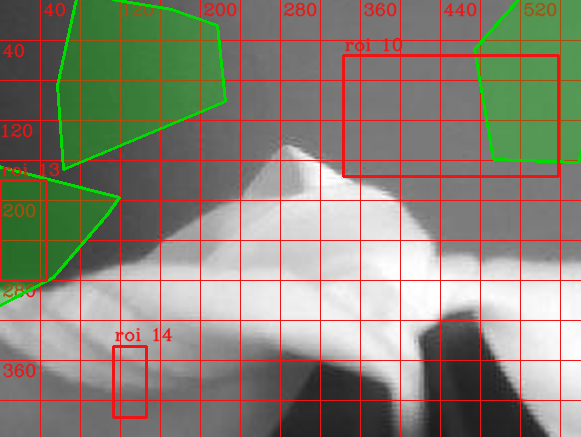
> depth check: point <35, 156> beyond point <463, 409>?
yes
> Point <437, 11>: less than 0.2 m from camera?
no
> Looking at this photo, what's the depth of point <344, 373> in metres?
0.100 m
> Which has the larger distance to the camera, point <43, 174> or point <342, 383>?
point <43, 174>
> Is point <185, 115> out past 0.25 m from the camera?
yes
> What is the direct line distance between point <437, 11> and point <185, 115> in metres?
0.104 m
